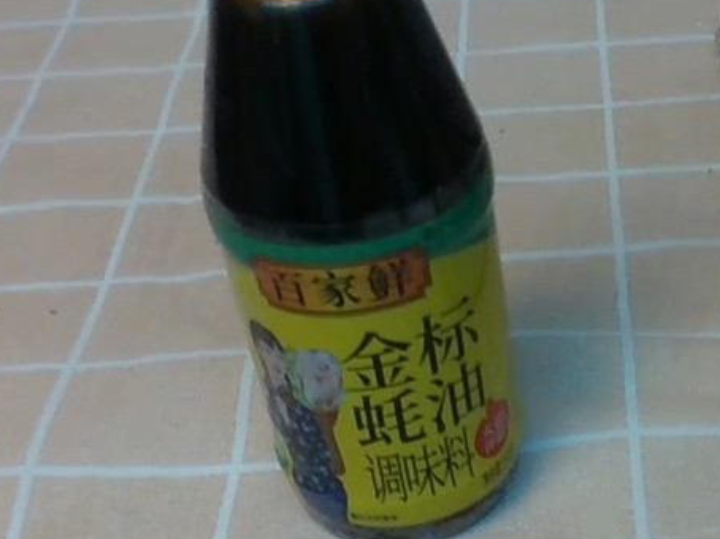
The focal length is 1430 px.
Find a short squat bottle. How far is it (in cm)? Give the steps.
Location: (356, 237)
Opposite edges: (204, 193), (491, 161)
Apparent size = sqrt((491 - 204)**2 + (193 - 161)**2) = 289 px
True size ~ 5.5 cm
Depth = focal length * true size / apparent size = 1430 * 5.5 / 289 = 27.2 cm
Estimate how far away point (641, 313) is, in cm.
37.3
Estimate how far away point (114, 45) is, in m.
0.508
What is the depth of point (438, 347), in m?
0.285
